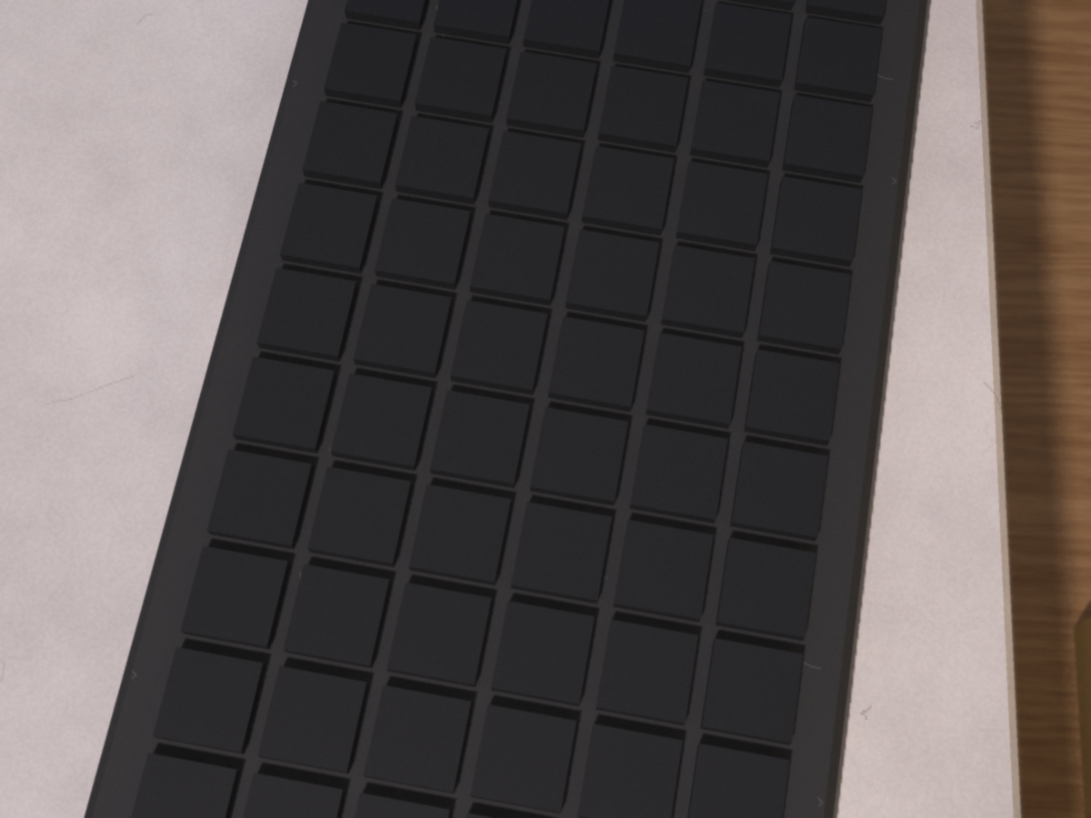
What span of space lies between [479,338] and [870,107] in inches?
3.70

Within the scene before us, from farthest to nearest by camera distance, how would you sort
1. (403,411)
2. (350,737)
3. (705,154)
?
(705,154)
(403,411)
(350,737)

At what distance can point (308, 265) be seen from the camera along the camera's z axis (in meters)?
0.305

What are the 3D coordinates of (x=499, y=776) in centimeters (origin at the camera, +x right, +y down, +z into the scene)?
(-0.8, 6.4, 26.9)

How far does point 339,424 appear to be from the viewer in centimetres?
29.1

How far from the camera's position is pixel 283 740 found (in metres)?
0.271

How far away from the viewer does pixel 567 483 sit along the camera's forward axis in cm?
28.7

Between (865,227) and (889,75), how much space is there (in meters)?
0.036

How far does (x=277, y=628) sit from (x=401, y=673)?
2.4cm

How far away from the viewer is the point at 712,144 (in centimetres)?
31.1

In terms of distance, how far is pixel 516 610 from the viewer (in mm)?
279

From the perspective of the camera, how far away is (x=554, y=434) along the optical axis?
29.0 centimetres

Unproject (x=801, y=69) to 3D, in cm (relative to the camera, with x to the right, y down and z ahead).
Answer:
(5.3, -7.0, 31.7)

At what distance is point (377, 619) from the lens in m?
0.278

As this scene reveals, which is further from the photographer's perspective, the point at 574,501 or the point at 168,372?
the point at 168,372

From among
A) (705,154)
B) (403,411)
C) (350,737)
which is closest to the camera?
(350,737)

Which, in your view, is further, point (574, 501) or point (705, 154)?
point (705, 154)

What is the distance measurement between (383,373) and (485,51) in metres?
0.073

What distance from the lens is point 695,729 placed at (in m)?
0.275

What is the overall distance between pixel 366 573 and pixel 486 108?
0.099 meters

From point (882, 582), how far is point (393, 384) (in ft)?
0.334

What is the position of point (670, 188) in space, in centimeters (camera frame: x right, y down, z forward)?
(2.5, -4.5, 31.1)

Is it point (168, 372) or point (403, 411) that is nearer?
point (403, 411)
